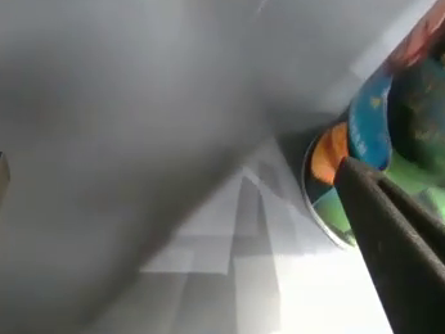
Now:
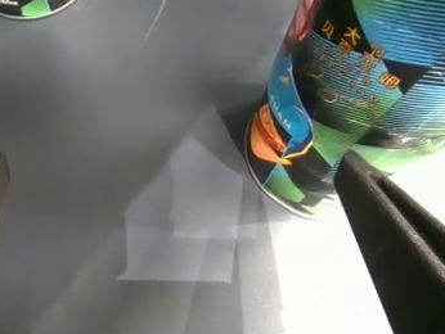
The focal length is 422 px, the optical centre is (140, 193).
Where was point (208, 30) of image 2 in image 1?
[280, 42]
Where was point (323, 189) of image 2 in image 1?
hidden
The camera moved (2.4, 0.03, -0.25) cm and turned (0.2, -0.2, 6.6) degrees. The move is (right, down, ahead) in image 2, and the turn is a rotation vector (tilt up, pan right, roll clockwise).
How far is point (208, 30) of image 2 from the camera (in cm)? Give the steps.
Match in image 1: (280, 42)
Lens distortion: small
With the camera's turn undone = (280, 42) rotated by (-0.2, 0.2, -6.6) degrees = (263, 28)
Shift in x = 263 - 208 = 55 px
Pixels from centre = 263 - 140 = 123 px
Depth = (focal length · move right - pixels from centre · move ahead) / shift = (422 · 2.4 - 123 · (-0.25)) / 55 = (1012.8 - (-30.75)) / 55 = 1043.55 / 55 = 19.0 cm
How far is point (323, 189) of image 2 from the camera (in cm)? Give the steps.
Match in image 1: hidden, so can't triangulate
Depth ≈ 14.8 cm
